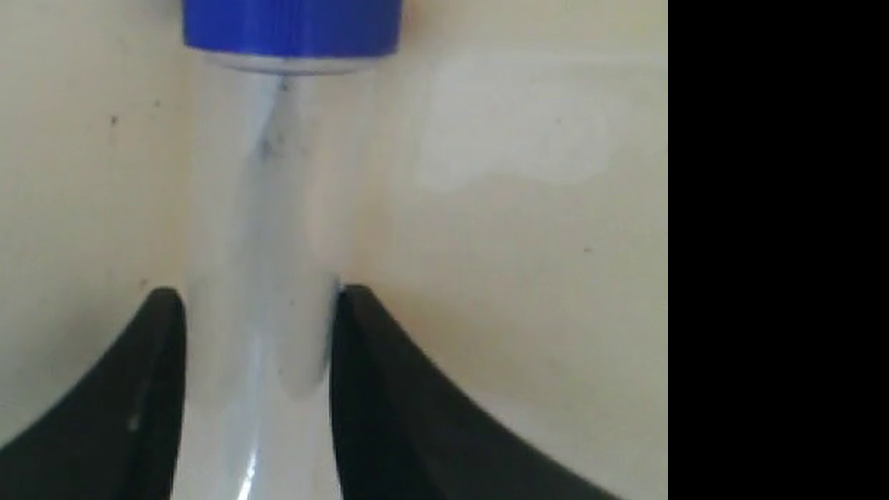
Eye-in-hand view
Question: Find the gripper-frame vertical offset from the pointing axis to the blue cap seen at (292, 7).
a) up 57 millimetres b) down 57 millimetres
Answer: a

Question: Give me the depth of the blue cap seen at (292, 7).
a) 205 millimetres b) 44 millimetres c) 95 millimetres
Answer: c

